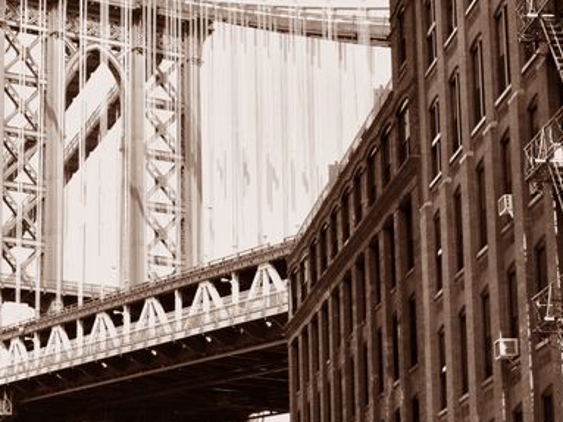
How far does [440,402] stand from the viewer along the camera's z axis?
58.9 m

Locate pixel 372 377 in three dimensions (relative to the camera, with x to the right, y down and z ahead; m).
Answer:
(3.37, 6.19, 69.04)

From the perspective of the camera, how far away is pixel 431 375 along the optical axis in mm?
59246

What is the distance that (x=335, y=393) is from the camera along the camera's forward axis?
251 ft

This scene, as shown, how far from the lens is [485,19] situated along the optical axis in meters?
53.2

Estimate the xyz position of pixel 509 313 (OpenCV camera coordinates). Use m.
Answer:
(6.14, 2.79, 50.51)

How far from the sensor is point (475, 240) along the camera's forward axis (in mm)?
53879

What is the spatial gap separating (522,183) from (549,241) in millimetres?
3120

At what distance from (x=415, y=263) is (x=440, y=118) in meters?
6.02

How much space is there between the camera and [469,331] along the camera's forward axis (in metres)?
54.2

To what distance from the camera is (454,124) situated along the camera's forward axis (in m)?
57.5

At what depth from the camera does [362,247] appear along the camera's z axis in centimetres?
7119

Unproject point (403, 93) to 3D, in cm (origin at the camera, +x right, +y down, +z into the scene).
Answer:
(417, -404, 6378)

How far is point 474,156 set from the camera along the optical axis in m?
54.2
